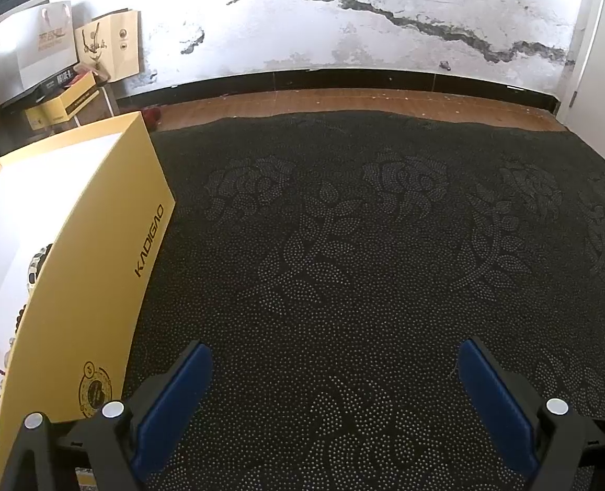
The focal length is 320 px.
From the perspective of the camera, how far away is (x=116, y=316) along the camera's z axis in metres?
0.195

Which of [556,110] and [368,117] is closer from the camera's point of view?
[368,117]

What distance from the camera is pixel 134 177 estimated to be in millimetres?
222

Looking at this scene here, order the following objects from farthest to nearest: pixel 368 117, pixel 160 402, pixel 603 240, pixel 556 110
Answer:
1. pixel 556 110
2. pixel 368 117
3. pixel 603 240
4. pixel 160 402

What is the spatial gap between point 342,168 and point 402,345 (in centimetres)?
19.3

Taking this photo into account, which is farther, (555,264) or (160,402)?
(555,264)

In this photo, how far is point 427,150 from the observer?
34.0 centimetres

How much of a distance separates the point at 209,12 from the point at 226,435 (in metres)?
1.547

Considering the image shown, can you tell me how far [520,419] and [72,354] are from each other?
0.206m

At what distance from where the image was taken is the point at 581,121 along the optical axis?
1094mm

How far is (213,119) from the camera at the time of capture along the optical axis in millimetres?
1311

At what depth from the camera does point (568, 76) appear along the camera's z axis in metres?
1.108

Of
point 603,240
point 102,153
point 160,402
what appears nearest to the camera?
point 160,402

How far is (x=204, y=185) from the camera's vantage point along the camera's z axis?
0.324 metres

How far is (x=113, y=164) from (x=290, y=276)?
0.519 ft

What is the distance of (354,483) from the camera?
14.9cm

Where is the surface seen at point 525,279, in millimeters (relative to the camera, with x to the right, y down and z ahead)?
(189, 29, 225)

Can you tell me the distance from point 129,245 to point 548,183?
1.461 ft

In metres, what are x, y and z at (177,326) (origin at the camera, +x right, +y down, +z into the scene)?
(-0.095, 0.060, 0.224)

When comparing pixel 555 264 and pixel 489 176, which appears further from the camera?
pixel 489 176

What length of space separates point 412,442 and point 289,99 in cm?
145.7

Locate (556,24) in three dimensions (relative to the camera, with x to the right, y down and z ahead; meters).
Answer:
(1.264, -1.171, 0.947)

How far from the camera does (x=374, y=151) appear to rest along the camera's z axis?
34.0 centimetres
